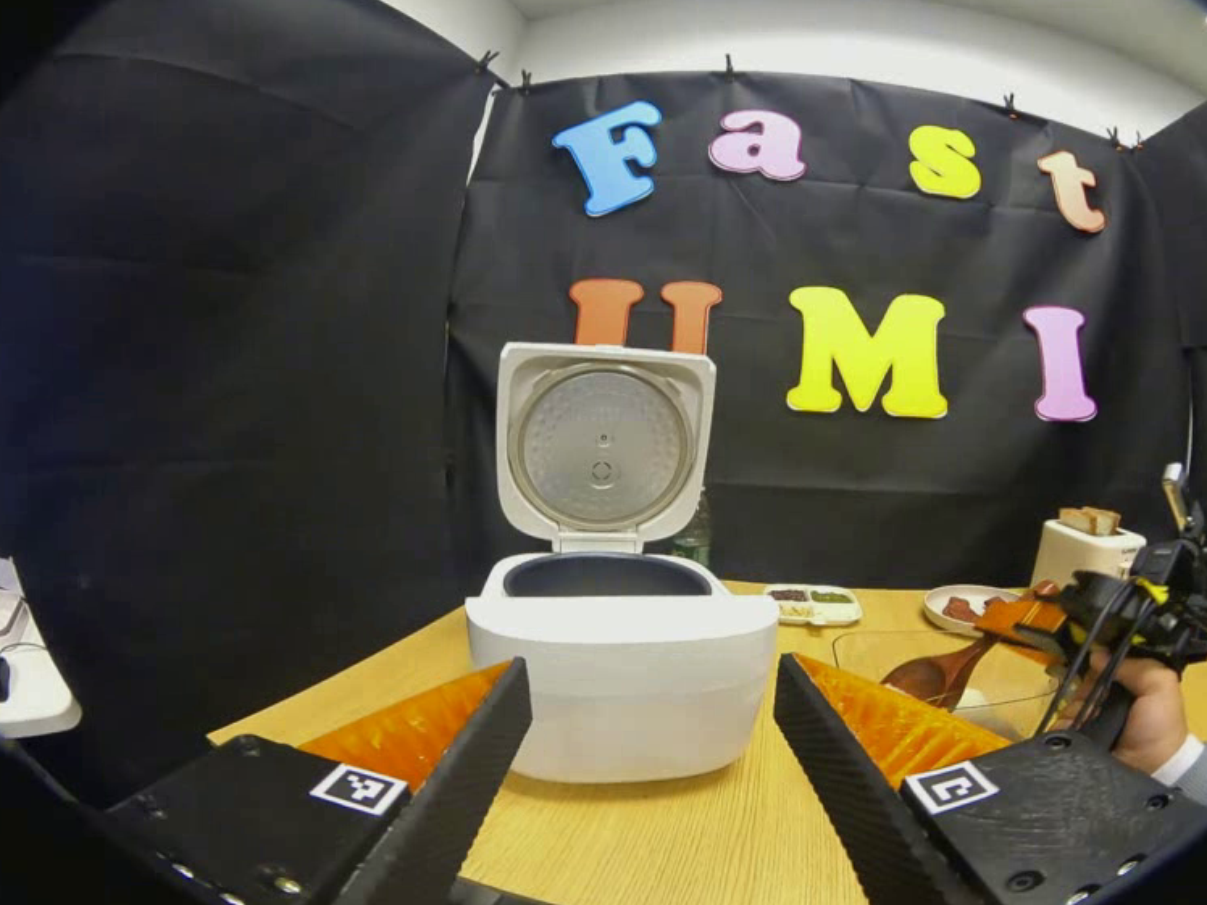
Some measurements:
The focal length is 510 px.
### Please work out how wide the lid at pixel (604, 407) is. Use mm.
223

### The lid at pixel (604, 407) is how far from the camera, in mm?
521

